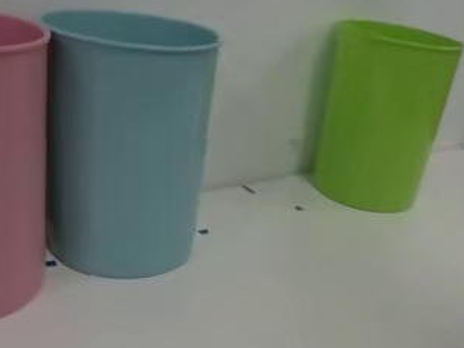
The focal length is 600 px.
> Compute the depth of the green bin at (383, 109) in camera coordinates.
about 74.9 cm
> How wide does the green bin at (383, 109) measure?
about 14.5 cm
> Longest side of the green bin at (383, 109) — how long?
about 25.9 cm
